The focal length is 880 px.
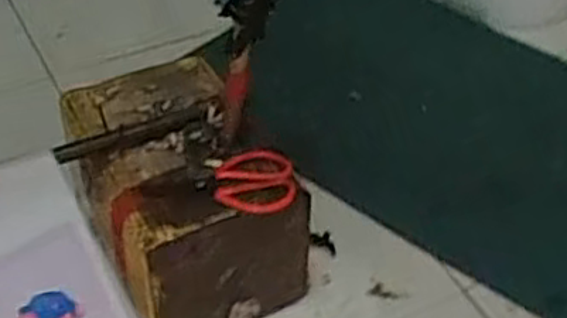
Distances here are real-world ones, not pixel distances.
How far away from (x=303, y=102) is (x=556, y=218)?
530 millimetres

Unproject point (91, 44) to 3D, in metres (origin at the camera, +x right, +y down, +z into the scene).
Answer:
(-0.384, -0.229, 1.751)

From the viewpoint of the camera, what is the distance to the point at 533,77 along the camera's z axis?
182.3cm

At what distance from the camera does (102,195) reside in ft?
3.871

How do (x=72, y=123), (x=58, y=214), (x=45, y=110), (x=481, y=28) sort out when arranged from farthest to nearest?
(x=481, y=28), (x=45, y=110), (x=72, y=123), (x=58, y=214)

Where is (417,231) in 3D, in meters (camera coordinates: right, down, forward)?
(0.251, 0.135, 1.648)

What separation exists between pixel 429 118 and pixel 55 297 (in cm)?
91.5

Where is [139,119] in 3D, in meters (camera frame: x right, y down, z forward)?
(-0.207, -0.057, 1.260)

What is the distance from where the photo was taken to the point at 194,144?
1210mm

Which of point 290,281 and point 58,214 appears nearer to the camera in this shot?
point 58,214

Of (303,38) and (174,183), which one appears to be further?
(303,38)

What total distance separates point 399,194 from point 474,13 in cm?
46.2

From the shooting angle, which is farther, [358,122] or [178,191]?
[358,122]

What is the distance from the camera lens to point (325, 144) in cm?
171.1

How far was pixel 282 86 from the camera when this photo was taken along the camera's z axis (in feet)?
5.715

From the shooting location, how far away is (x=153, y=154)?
1.215 metres

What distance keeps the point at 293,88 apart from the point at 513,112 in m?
0.454

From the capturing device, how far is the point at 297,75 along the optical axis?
1744mm

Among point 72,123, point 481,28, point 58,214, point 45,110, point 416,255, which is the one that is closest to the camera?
point 58,214

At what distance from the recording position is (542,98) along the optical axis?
5.905 ft

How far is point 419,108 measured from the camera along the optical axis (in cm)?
178.7

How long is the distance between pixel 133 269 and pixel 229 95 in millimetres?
253

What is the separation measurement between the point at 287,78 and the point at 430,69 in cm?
31.7
